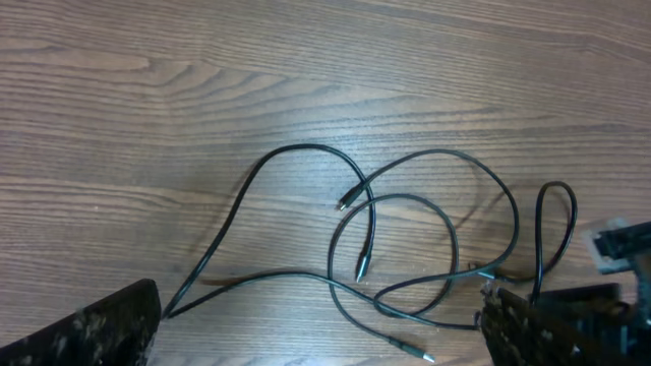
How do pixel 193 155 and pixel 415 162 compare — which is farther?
pixel 415 162

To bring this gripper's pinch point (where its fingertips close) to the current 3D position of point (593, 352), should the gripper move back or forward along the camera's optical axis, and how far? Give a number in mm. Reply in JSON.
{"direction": "back", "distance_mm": 34}

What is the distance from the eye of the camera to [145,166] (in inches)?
12.47

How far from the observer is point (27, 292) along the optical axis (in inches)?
11.86

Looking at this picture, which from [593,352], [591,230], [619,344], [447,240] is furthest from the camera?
[591,230]

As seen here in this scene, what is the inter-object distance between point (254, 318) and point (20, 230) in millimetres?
230

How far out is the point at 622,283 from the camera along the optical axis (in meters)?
0.400

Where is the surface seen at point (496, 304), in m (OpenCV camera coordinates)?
(0.047, 0.033, 0.090)

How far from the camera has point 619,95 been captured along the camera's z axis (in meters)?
0.400

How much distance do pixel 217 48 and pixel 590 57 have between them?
0.432 metres

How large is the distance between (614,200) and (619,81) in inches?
5.74

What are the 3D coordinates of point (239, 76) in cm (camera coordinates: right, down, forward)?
(-8.7, -10.7, 33.1)

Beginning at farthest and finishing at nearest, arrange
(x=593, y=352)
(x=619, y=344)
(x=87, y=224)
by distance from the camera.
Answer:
(x=87, y=224), (x=619, y=344), (x=593, y=352)

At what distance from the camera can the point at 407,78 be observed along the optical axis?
35.8cm

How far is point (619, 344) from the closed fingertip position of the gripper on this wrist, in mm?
249

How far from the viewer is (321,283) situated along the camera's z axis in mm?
343

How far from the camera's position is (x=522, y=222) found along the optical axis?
14.93 inches

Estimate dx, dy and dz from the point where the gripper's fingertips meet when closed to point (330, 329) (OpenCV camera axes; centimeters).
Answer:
(0.5, 11.9, 24.9)

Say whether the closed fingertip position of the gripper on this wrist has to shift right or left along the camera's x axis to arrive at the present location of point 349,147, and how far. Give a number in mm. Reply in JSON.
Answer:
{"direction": "right", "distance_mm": 25}

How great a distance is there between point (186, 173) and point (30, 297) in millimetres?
179

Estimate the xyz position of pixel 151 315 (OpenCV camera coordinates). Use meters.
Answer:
(-0.048, 0.036, 0.090)

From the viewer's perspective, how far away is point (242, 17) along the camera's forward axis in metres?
0.332

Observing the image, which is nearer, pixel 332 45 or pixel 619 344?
pixel 619 344

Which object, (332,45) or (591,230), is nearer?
(332,45)

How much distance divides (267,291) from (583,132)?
0.410 meters

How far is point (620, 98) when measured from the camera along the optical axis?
40.0 centimetres

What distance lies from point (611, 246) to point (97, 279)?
0.441 metres
